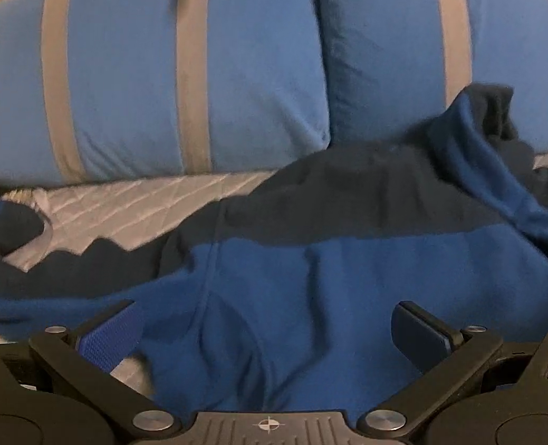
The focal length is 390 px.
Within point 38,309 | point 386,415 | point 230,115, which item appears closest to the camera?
point 386,415

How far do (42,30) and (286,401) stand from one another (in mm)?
583

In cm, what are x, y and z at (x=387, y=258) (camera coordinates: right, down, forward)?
(11.1, 3.5, 36.9)

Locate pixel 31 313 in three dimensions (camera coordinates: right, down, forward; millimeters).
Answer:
(-225, 86, 308)

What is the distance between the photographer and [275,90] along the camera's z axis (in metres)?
0.52

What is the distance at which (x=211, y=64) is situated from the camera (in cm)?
50.4

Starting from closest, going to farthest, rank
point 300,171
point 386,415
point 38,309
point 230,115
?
point 386,415 < point 38,309 < point 300,171 < point 230,115

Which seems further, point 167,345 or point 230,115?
point 230,115

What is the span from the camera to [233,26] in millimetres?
494

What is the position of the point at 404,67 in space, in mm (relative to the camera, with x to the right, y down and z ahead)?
(185, -218, 502)

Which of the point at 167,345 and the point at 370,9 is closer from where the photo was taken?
the point at 167,345

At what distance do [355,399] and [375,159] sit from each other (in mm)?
281

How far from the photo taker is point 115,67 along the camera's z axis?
49.1 cm

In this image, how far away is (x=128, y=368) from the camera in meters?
0.32

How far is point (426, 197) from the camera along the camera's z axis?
0.40m

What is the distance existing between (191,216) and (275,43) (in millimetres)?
272

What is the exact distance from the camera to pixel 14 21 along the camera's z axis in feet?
1.50

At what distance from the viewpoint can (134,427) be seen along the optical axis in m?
0.06

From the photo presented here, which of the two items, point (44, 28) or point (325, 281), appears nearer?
point (325, 281)

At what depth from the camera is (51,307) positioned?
0.31 meters

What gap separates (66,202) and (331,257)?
0.43 meters

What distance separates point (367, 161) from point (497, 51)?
0.958ft

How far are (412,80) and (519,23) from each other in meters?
0.21
